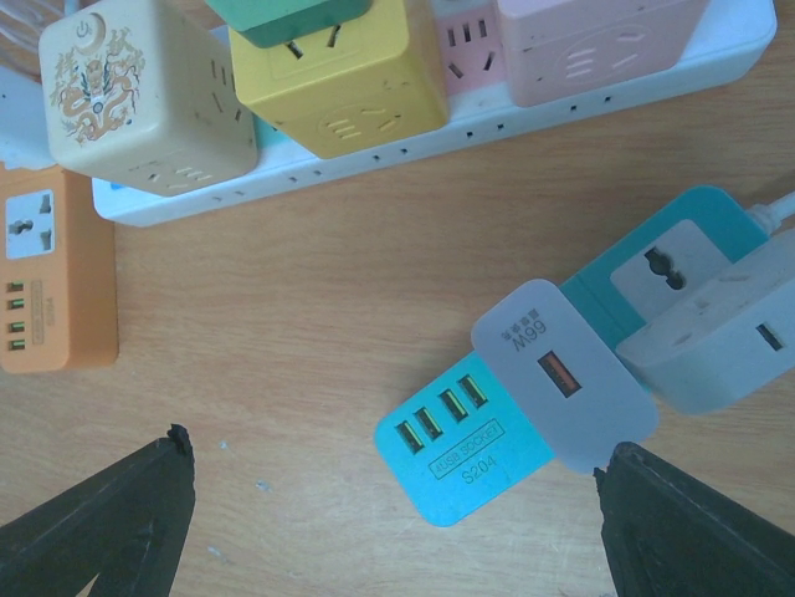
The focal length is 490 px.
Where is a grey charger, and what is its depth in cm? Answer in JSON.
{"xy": [565, 379], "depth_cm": 13.0}
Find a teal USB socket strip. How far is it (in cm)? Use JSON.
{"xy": [472, 449], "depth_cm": 18.4}
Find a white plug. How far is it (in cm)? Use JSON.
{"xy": [721, 328], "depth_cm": 11.4}
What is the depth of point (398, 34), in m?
0.141
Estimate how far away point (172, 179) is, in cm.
20.4
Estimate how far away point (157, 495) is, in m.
0.082
